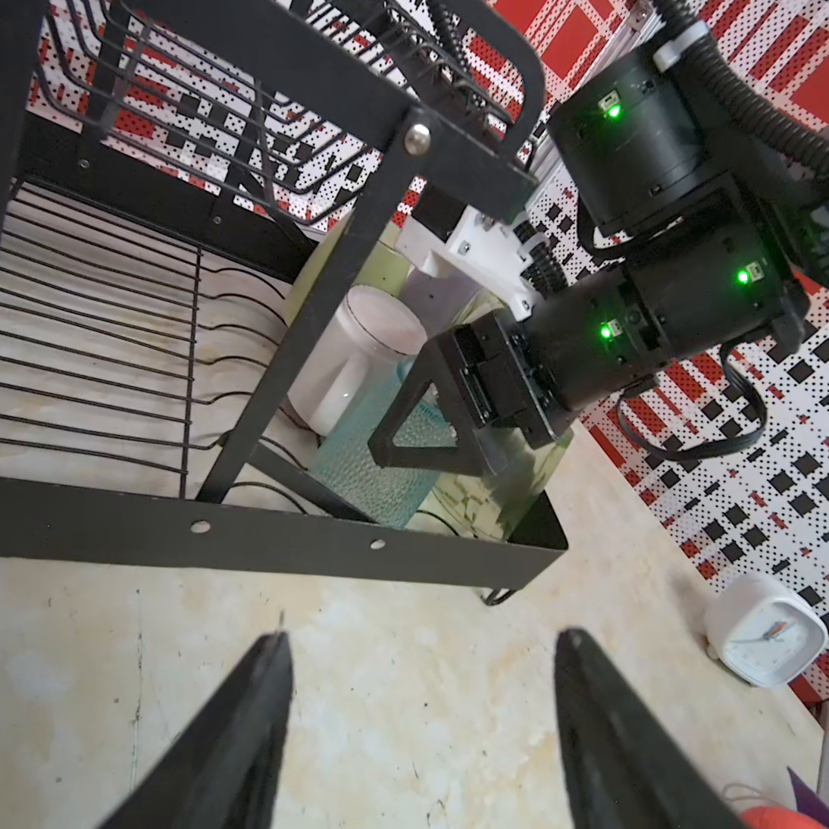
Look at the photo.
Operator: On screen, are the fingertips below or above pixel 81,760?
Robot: In the image, the fingertips are above pixel 81,760.
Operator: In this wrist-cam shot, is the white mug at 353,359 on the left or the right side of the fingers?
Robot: Going by the photo, left.
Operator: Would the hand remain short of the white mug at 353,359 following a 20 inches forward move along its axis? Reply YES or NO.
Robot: NO.
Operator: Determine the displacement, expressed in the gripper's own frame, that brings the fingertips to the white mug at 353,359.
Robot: Go 1.7 inches to the left, 2.3 inches down and 9.6 inches forward.
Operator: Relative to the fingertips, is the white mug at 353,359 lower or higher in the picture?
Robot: The white mug at 353,359 is higher in the picture.
